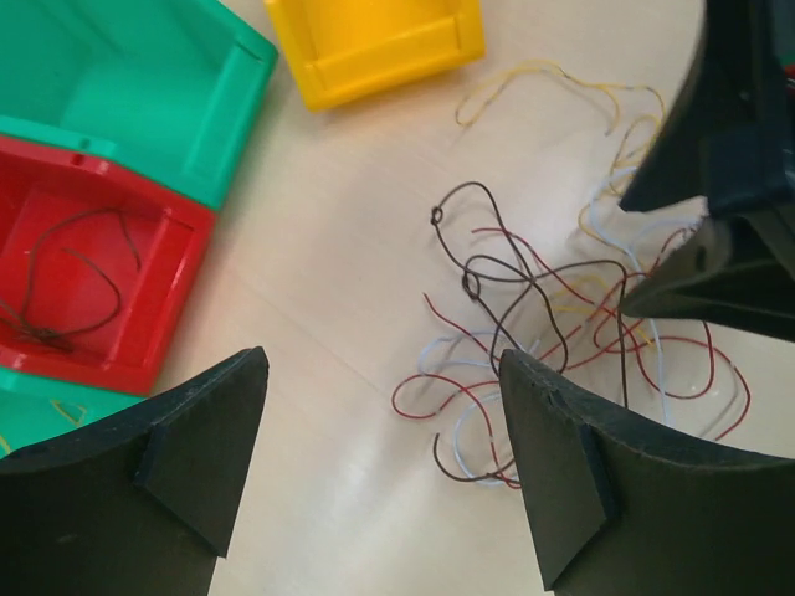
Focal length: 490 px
1. For this image, determine the depth of the yellow bin at (x=417, y=31).
The depth is 291 mm.
2. gripper has to go left to reach the yellow bin at (x=417, y=31)? Return a boolean.
False
